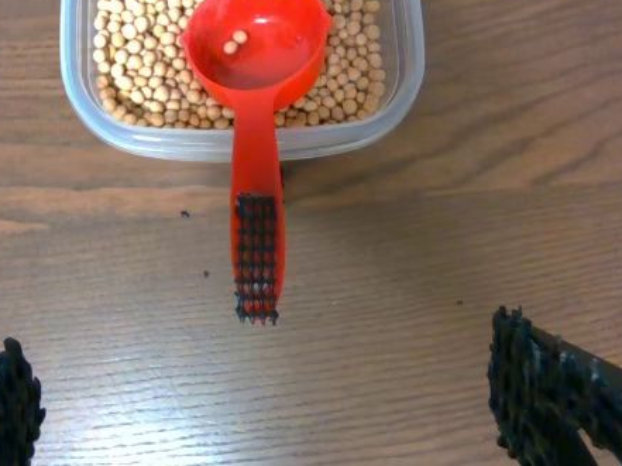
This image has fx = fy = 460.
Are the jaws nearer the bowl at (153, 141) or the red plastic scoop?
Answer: the bowl
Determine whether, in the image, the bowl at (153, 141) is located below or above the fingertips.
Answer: above
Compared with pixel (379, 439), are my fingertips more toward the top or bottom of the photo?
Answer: top
